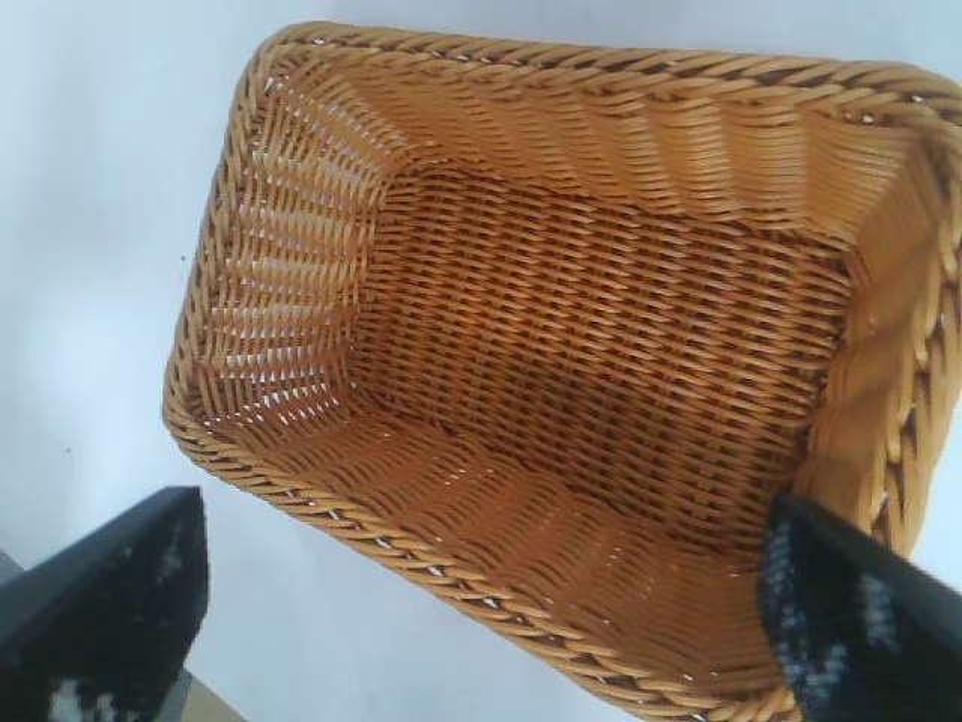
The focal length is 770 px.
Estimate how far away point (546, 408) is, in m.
0.33
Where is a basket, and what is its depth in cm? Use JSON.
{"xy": [535, 307], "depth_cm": 33.5}
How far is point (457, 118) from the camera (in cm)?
31.4
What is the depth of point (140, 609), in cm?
10.0
